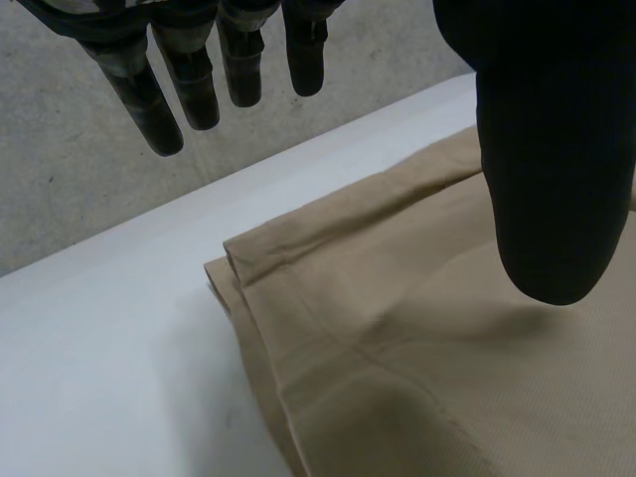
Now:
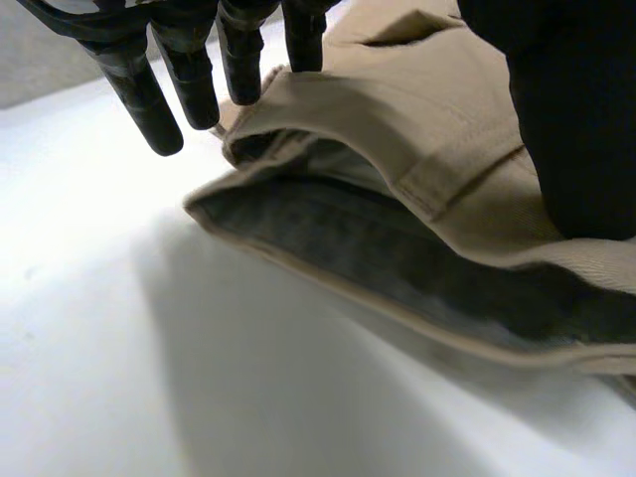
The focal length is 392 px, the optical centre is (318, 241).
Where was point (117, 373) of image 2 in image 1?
out of view
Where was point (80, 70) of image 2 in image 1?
[167, 190]
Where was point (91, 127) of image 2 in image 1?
[188, 244]
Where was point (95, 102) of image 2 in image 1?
[185, 220]
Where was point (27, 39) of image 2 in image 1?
[126, 170]
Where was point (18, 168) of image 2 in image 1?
[129, 290]
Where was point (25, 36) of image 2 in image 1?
[125, 168]
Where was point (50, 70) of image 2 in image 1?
[142, 193]
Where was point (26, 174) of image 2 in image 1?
[138, 295]
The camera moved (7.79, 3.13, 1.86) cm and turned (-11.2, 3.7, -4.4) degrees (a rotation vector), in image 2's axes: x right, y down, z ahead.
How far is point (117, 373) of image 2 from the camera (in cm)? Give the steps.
Match in image 1: out of view, so can't triangulate
Depth by eye ≈ 24.6 cm
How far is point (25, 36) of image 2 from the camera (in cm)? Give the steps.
Match in image 1: (125, 168)
Lens distortion: small
With the camera's turn undone = (125, 168) rotated by (11.2, -3.7, 4.4) degrees = (89, 63)
Shift in x = 89 - 25 = 64 px
Pixels from centre = 89 - 318 = -229 px
Depth = (focal length · move right - pixels from centre · move ahead) / shift = (392 · 7.79 - (-229) · 1.86) / 64 = (3053.68 - (-425.94)) / 64 = 3479.62 / 64 = 54.4 cm
